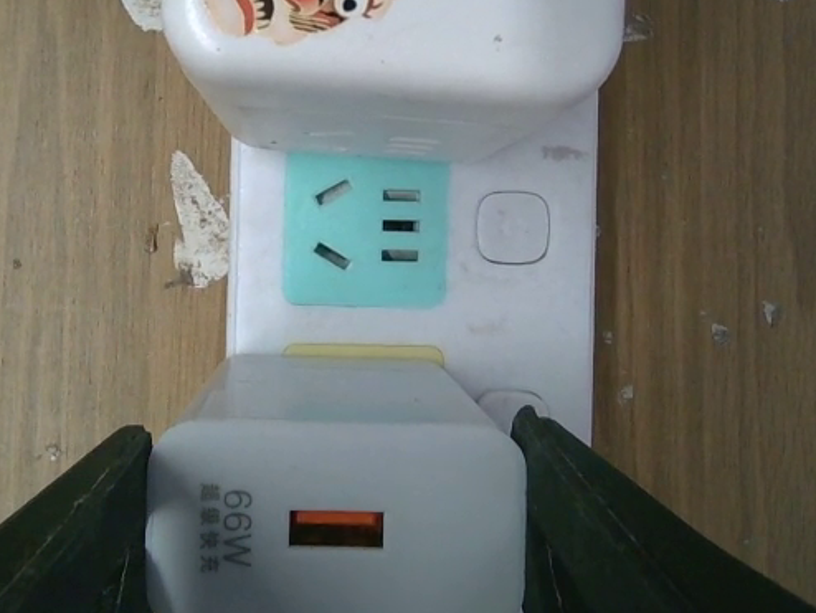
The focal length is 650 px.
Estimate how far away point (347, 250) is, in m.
0.134
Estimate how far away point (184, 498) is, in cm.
8.3
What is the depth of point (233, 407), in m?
0.092
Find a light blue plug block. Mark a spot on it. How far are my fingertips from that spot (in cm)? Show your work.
Where the fingertips would meet: pixel (336, 457), depth ≈ 9.6 cm
Light blue plug block: pixel (365, 237), depth ≈ 13.4 cm
Ahead = object depth − fingertip depth = 13.4 − 9.6 = 3.8 cm
Right of the fingertips ≈ 0.6 cm
Down from the fingertips ≈ -3.3 cm
Distance = √(ahead² + right² + down²) = √(3.8² + 0.6² + (-3.3)²) = 5.1 cm
